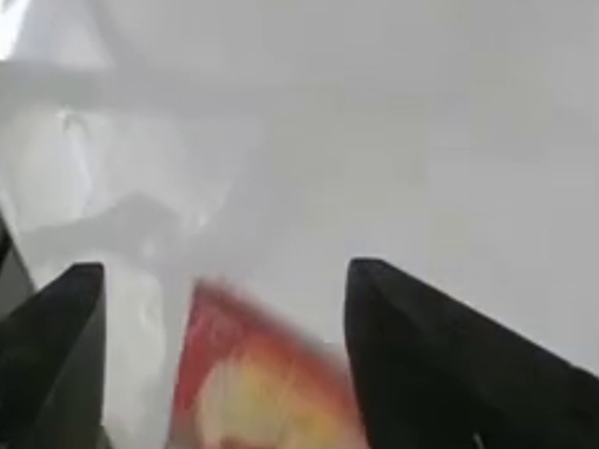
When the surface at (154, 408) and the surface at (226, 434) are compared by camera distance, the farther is the surface at (154, 408).
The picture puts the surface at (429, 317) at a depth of 9.1 centimeters.
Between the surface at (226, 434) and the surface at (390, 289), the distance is 32.9 centimeters.
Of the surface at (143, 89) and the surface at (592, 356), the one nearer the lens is the surface at (592, 356).
